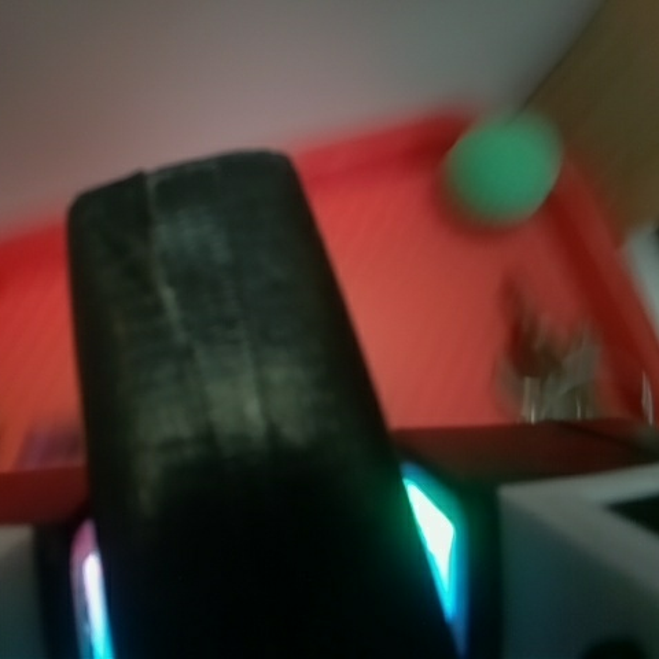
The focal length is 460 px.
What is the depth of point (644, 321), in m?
0.17
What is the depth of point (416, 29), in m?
0.14
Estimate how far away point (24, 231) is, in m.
0.18
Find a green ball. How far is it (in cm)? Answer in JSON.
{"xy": [501, 168], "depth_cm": 16.4}
